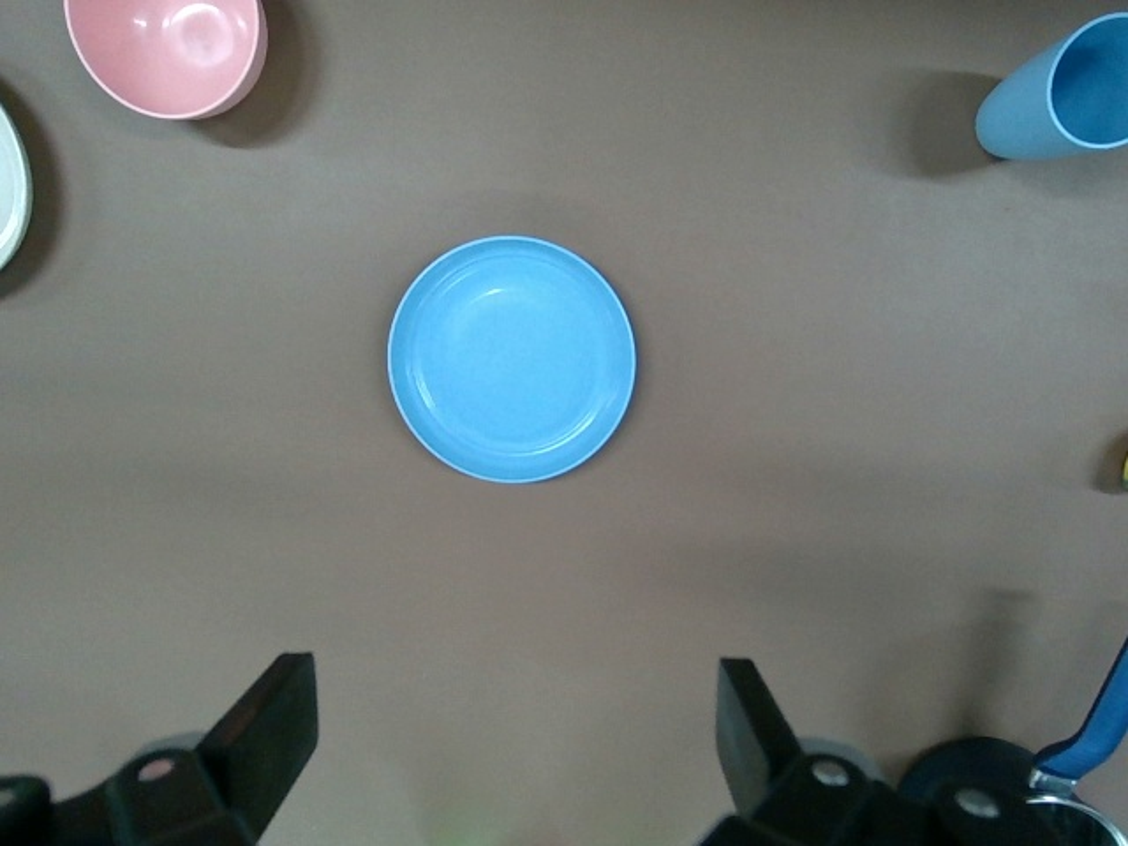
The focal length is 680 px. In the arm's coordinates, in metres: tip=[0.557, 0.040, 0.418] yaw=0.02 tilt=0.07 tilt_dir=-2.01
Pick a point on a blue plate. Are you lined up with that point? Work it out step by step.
Blue plate: pixel (513, 362)
Going straight down, the gripper lands at: (565, 409)
Error right in the image: about -0.043 m
Error up in the image: about 0.040 m
Image right, in the arm's axes = (cos(yaw), sin(yaw)) = (cos(0.02), sin(0.02)) = (1.000, 0.020)
Image up, in the arm's axes = (-sin(yaw), cos(yaw)) = (-0.020, 1.000)
Move = error right * image right + error up * image up = -0.043 * (1.000, 0.020) + 0.040 * (-0.020, 1.000) = (-0.044, 0.039) m
New position = tip + move = (0.557, 0.040) + (-0.044, 0.039) = (0.513, 0.079) m
Distance to move = sqrt((-0.044)^2 + 0.039^2) = 0.059 m
Lined up (within 0.02 m)? 0.059 >= 0.02, so no
